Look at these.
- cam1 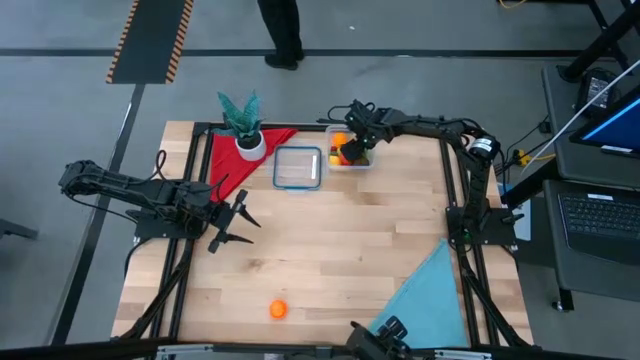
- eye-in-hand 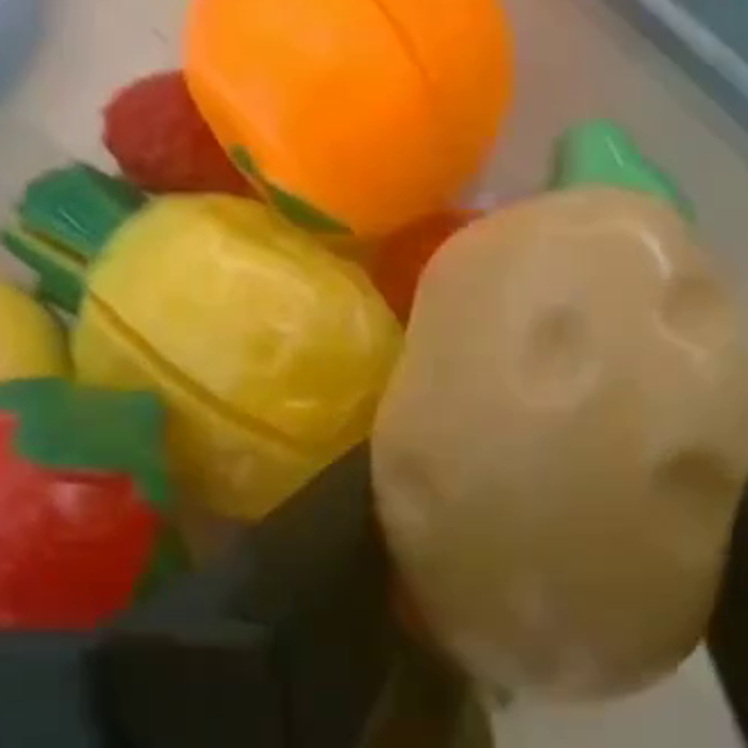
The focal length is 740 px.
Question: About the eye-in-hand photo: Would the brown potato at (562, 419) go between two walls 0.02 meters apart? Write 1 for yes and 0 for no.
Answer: 0

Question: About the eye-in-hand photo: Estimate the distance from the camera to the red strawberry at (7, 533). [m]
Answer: I'd estimate 0.086 meters.

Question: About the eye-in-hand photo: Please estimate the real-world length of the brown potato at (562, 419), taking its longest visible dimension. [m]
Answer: About 0.060 meters.

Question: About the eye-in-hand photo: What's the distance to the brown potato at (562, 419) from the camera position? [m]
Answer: It's about 0.076 meters away.

